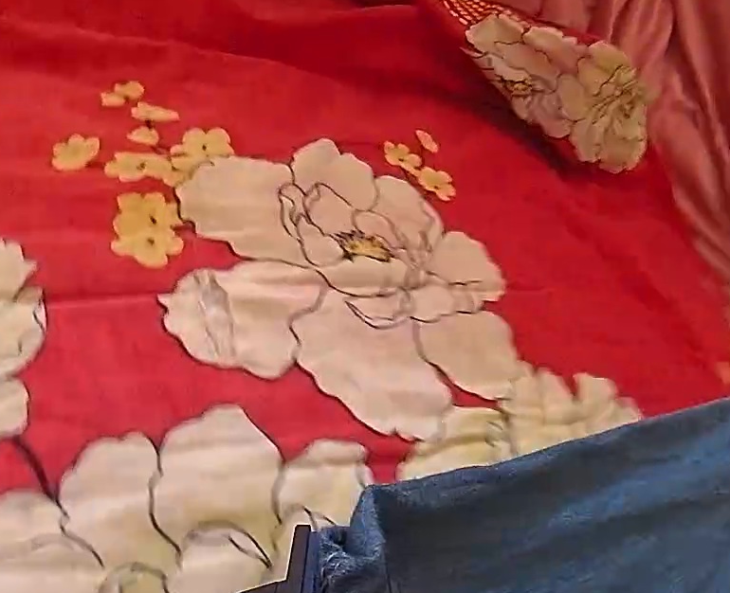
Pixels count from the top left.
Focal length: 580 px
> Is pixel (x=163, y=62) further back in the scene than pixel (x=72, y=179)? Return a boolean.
true
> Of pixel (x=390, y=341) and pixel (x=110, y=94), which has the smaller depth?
pixel (x=390, y=341)
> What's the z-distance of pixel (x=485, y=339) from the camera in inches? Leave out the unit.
10.0
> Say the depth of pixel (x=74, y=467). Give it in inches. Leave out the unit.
5.6
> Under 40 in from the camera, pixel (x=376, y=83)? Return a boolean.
true
